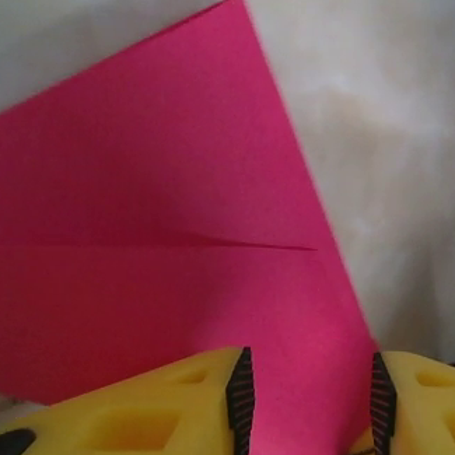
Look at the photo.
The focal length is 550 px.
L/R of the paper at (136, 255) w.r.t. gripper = left
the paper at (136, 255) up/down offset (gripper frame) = up by 16 mm
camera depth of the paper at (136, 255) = 98 mm
